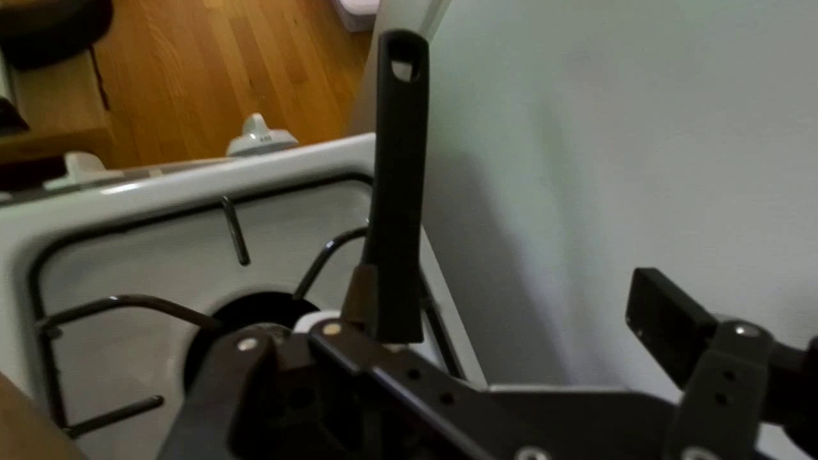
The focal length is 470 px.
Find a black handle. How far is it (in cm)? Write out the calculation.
Position in the image: (393, 235)
Edges: (373, 185), (422, 187)
Size in pixels = √((422 − 373)² + (187 − 185)²) = 49 px
Actual size ≈ 2.8 cm
Depth = focal length × actual size / size in pixels = 470 × 2.8 / 49 = 26.9 cm
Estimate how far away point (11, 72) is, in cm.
33.8
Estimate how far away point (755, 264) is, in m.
0.231
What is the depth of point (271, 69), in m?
1.456
